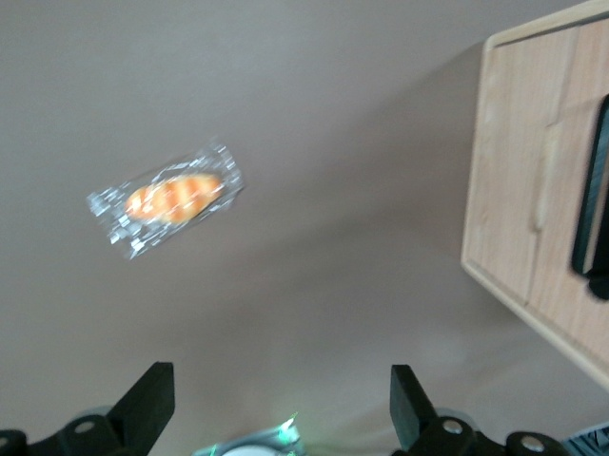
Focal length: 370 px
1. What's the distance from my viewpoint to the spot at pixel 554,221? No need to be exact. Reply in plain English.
In this image, the depth of the spot at pixel 554,221 is roughly 395 mm.
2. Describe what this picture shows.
A striped orange and white item in clear plastic wrap lies on a plain grey surface, with a light wooden box-like piece at the right and black gripper fingers along the bottom edge.
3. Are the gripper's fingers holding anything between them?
No, the fingers are apart with nothing gripped between them.
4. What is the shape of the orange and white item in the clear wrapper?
A plump, tapered oval
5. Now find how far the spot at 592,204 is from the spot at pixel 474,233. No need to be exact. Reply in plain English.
The direct distance between the spot at pixel 474,233 and the spot at 592,204 works out to 219 mm.
